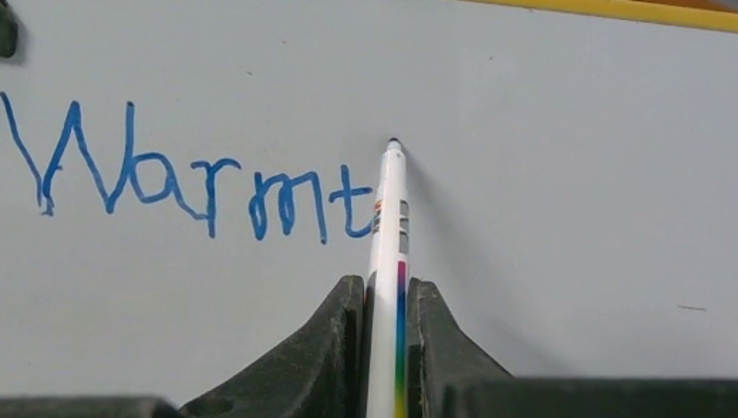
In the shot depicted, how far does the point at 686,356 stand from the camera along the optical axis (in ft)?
0.755

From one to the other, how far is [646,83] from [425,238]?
91mm

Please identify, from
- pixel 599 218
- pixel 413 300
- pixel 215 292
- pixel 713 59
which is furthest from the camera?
pixel 215 292

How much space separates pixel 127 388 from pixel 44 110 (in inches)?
4.44

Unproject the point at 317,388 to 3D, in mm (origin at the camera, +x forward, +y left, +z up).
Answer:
(85, 7, -25)

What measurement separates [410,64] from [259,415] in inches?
5.88

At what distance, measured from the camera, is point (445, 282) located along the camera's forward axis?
0.228 m

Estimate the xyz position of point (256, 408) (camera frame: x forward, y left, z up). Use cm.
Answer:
(7.7, 1.4, -2.5)

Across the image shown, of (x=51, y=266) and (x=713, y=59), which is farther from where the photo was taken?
(x=51, y=266)

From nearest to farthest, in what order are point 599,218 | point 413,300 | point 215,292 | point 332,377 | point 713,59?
point 332,377, point 413,300, point 713,59, point 599,218, point 215,292

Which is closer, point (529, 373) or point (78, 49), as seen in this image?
point (78, 49)

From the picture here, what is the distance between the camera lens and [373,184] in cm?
21.7

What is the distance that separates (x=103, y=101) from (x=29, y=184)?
0.140 ft

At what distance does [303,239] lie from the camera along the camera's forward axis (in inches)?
8.92

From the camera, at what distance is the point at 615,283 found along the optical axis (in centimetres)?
22.2

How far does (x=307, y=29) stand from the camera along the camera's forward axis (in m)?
0.201

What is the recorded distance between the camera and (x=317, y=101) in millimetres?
209

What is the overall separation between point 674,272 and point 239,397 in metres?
0.188

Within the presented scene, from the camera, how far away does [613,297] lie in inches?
8.83

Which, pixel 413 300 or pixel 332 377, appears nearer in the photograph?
pixel 332 377

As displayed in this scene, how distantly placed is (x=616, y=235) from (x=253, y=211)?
0.130 m

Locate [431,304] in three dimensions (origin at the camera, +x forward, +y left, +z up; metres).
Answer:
(0.125, -0.013, -0.020)

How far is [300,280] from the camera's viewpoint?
9.14 inches
